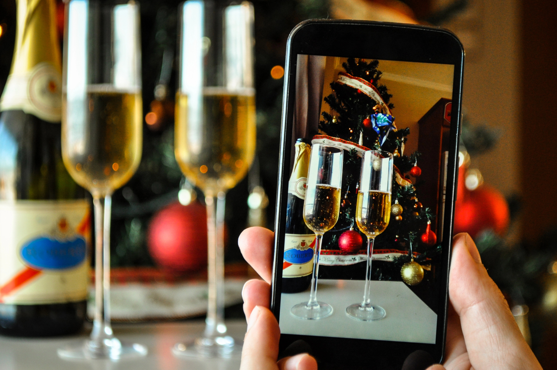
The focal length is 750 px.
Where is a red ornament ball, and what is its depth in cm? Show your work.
Location: (178, 237)
Edges: (176, 270), (181, 205)
Size in pixels = √((181 - 176)² + (270 - 205)²) = 65 px
Real size ≈ 6.6 cm
Distance = focal length × real size / size in pixels = 750 × 6.6 / 65 = 76.2 cm
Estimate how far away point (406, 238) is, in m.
0.42
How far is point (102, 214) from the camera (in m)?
0.60
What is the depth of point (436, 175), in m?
0.42
